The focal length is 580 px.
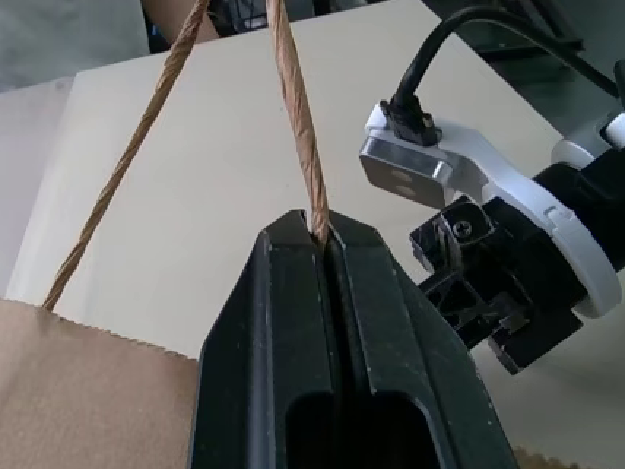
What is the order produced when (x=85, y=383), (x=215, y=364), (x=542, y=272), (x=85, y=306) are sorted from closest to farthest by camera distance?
1. (x=215, y=364)
2. (x=85, y=383)
3. (x=542, y=272)
4. (x=85, y=306)

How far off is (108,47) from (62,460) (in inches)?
30.24

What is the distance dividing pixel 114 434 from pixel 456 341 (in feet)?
0.225

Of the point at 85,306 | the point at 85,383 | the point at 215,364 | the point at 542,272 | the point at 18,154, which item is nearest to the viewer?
the point at 215,364

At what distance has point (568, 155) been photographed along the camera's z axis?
0.230m

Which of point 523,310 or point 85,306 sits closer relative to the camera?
point 523,310

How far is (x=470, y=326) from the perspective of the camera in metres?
0.211

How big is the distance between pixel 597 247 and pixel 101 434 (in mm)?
168

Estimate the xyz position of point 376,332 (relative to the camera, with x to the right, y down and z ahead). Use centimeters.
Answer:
(0.7, 1.1, 6.6)

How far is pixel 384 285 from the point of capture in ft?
0.239

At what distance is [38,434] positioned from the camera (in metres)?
0.106

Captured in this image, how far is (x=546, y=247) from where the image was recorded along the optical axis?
0.668 feet

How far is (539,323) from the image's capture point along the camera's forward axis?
21.0 cm

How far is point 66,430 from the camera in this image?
107mm

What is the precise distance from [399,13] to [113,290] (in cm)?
43.2

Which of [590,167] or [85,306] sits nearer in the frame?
[590,167]

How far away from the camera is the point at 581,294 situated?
0.208 meters

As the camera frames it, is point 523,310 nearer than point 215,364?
No

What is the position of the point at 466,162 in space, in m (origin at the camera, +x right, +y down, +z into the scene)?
(0.059, -0.028, 0.225)

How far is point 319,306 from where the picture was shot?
6.8 centimetres

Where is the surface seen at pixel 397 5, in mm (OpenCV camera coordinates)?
(94, -254, 630)

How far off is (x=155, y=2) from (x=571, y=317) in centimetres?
78.4

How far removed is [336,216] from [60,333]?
2.75 inches
